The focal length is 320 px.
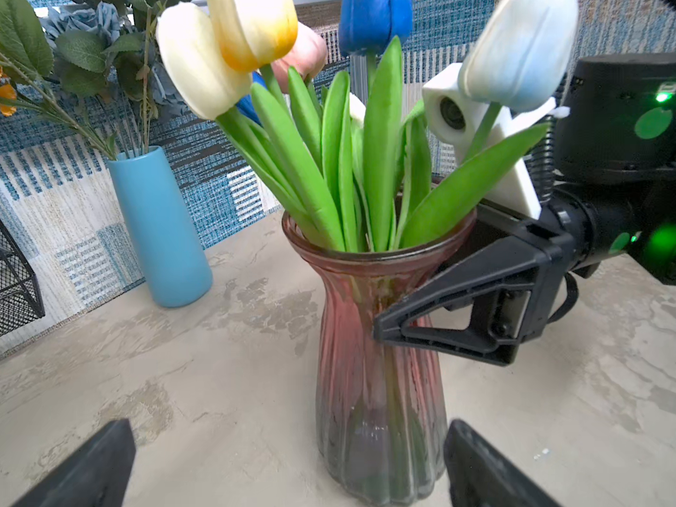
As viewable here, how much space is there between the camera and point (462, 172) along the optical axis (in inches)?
6.07

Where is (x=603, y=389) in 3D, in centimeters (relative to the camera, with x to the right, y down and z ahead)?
(23.3, 11.5, 33.4)

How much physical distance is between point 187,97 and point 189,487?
0.299 m

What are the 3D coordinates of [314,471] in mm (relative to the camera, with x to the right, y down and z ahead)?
(-23, 176, 277)

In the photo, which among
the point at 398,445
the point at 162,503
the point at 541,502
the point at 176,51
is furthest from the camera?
the point at 162,503

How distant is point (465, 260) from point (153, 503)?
0.311m

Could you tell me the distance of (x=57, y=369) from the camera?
38.1 centimetres

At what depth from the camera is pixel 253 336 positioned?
0.411 metres

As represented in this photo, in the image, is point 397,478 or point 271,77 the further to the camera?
point 397,478

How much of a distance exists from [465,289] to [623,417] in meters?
0.251

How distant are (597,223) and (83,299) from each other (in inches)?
26.30

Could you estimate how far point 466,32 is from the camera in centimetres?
67.9

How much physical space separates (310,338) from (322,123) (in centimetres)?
29.1

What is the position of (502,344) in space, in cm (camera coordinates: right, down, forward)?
(8.4, 4.5, 18.7)

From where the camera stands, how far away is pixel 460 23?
68.0cm

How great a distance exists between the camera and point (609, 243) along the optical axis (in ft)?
0.752

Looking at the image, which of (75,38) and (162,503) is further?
(75,38)

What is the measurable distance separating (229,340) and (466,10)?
71.1 cm

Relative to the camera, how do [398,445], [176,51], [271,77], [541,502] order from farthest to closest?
[398,445]
[271,77]
[176,51]
[541,502]

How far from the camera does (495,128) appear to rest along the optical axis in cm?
16.3

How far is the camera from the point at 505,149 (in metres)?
0.144

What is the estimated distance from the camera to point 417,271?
0.171 meters

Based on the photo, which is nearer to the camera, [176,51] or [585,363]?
[176,51]
